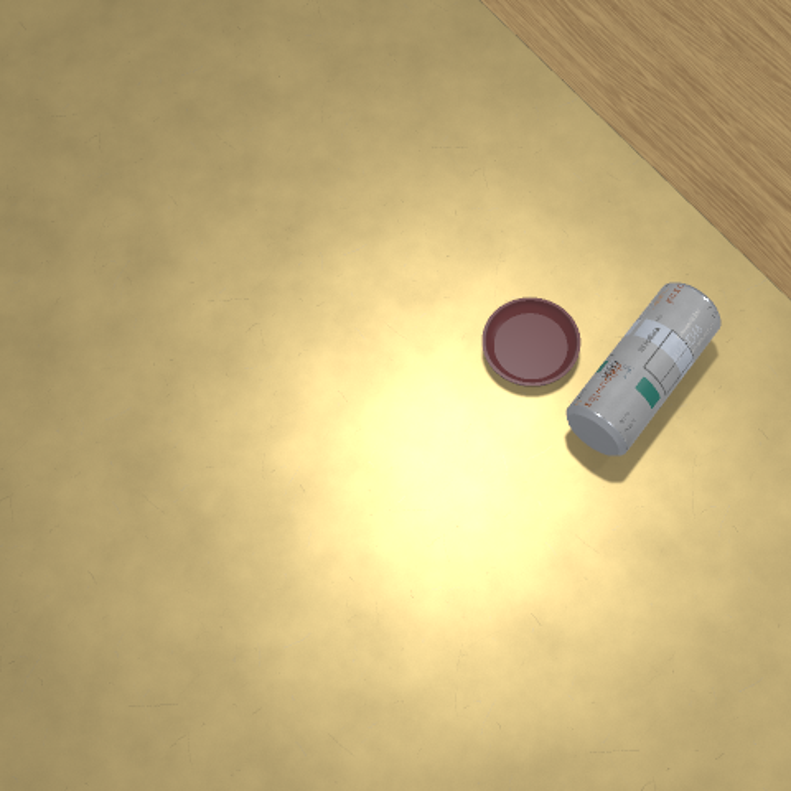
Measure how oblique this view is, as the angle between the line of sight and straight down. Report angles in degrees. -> 25
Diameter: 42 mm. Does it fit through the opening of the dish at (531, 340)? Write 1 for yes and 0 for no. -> 1
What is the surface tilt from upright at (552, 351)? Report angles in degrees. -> 90
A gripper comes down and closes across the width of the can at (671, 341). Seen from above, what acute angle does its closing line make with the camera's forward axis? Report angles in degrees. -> 52
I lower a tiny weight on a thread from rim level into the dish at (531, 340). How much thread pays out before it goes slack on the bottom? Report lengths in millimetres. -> 9
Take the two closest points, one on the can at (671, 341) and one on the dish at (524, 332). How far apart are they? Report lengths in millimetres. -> 22
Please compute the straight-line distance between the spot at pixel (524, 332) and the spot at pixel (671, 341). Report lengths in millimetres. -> 119
